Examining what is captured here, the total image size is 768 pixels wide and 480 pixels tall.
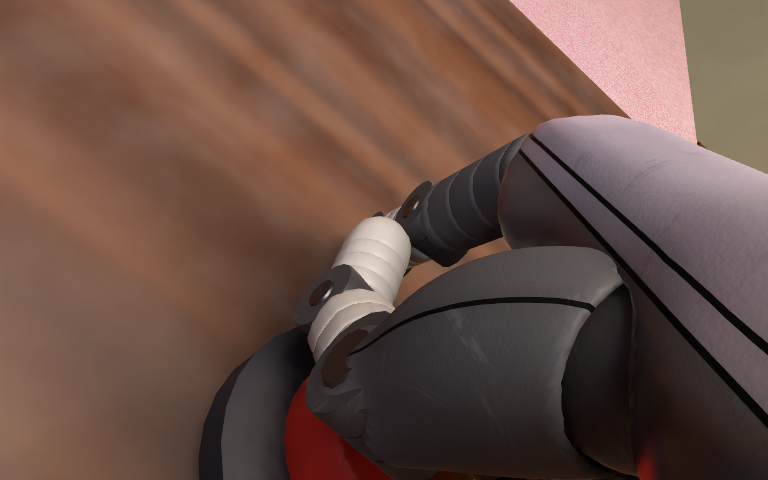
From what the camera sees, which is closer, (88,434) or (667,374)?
(667,374)

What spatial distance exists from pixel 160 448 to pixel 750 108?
2.668 meters

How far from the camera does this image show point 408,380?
0.092 m

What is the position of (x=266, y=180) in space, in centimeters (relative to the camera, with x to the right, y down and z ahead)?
(-3.5, -1.8, 20.6)

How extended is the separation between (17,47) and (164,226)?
5.9cm

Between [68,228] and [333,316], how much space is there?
7.2 centimetres

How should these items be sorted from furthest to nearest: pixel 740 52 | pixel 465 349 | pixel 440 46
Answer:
pixel 740 52 > pixel 440 46 > pixel 465 349

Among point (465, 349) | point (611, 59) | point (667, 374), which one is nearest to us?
point (667, 374)

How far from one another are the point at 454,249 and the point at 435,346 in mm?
74

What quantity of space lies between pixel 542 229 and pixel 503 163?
0.035 meters

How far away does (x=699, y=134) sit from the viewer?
2.513 metres

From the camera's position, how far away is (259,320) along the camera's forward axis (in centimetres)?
17.9

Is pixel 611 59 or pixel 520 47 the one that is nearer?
pixel 520 47

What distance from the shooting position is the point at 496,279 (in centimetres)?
8.5

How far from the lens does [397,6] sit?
0.312 meters

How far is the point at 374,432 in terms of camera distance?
0.102m

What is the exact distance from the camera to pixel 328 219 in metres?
0.214

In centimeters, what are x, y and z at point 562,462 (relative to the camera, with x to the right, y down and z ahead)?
(2.1, 2.6, 7.9)

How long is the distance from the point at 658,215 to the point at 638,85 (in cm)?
127.4

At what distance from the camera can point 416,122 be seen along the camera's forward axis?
27.3cm

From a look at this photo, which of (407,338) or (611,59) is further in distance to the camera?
(611,59)

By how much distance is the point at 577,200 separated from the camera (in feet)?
0.311

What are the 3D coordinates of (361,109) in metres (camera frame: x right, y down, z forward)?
(-0.008, -0.049, 0.255)
